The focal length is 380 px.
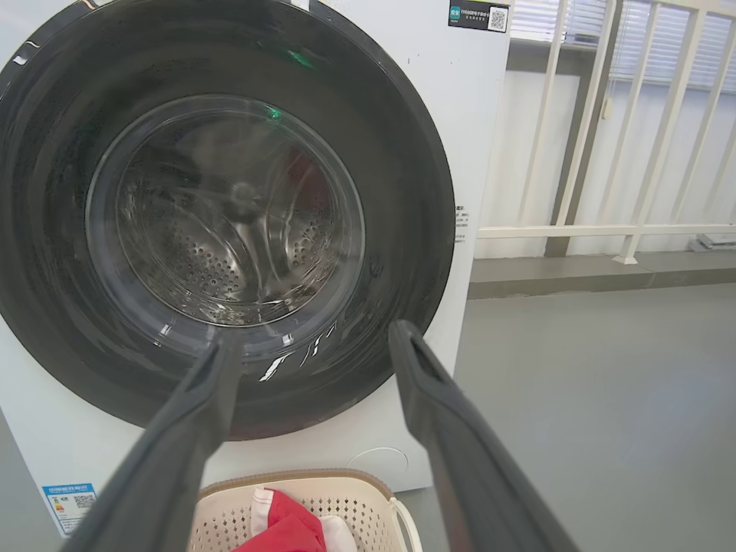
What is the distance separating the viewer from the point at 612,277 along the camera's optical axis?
1.414 m

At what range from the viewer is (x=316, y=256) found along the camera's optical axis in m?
0.427

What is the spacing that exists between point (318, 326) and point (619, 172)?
1.442 m

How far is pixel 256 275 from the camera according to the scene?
423 mm

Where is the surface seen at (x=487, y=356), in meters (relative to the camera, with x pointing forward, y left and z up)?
(1.008, -0.305, -0.210)

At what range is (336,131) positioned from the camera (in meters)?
0.342

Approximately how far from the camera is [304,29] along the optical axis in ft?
0.948

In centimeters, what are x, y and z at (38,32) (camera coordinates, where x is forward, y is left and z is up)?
(23.7, 24.4, 18.2)

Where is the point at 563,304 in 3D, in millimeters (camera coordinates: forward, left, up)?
(1322, -653, -96)

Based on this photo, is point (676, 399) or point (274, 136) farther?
point (676, 399)

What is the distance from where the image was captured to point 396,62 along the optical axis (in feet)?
1.166

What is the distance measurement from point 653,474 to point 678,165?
1.273 m

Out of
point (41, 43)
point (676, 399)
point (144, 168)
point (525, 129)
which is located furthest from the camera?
point (525, 129)

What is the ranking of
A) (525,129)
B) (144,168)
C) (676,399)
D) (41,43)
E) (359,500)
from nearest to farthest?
1. (41,43)
2. (144,168)
3. (359,500)
4. (676,399)
5. (525,129)

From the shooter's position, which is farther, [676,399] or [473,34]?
[676,399]

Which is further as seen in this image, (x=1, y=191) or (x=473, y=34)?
(x=473, y=34)

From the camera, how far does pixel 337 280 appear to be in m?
0.445

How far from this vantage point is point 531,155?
1.336 m

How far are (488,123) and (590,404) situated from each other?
72.6 cm

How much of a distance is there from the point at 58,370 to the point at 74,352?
27mm

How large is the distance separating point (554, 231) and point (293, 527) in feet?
4.485

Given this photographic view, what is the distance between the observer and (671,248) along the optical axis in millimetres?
1643

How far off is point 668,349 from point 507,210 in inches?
24.69
